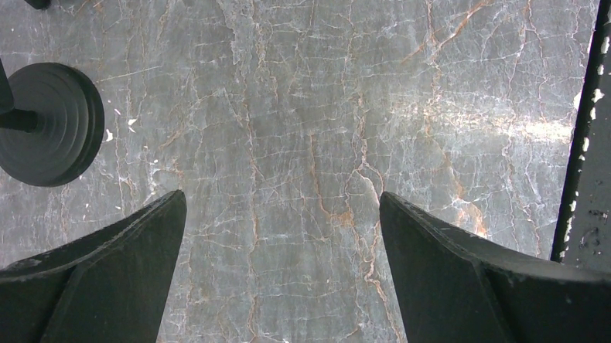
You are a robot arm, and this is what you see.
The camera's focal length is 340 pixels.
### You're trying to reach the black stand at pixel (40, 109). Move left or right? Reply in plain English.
My answer: left.

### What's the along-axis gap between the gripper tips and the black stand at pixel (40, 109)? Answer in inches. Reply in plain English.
It's 5.5 inches.

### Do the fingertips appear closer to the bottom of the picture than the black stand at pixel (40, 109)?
Yes.

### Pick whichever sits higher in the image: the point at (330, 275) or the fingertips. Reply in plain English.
The fingertips are higher in the image.

